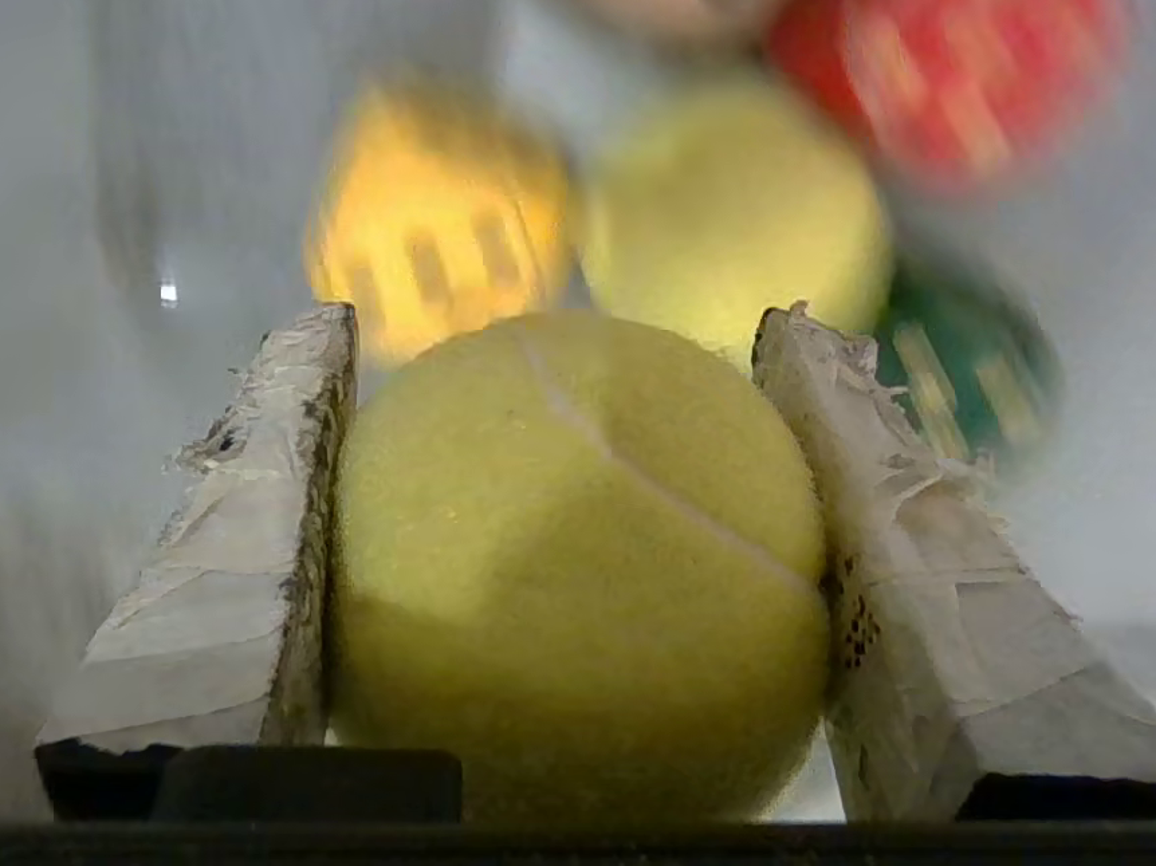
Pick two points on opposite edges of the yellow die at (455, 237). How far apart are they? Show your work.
Real span ~ 5.3 cm
Edge pixels: (325, 198), (569, 271)
Span in pixels = sqrt((569 - 325)**2 + (271 - 198)**2) = 255 px
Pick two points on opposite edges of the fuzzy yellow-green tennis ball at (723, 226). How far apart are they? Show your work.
Real span ~ 6.0 cm
Edge pixels: (582, 270), (870, 181)
Span in pixels = sqrt((870 - 582)**2 + (270 - 181)**2) = 301 px
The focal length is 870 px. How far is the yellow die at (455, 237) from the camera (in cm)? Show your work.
Depth = focal length * real span / span in pixels = 870 * 5.3 / 255 = 18.1 cm
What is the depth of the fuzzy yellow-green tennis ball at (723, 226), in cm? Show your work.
Depth = focal length * real span / span in pixels = 870 * 6.0 / 301 = 17.3 cm
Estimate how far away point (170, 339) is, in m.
0.250
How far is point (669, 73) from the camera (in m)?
0.202
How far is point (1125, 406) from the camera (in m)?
0.252
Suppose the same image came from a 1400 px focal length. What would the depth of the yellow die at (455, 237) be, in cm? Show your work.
Depth = focal length * real span / span in pixels = 1400 * 5.3 / 255 = 29.1 cm
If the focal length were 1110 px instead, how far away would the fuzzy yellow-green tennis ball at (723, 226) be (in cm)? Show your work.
Depth = focal length * real span / span in pixels = 1110 * 6.0 / 301 = 22.1 cm
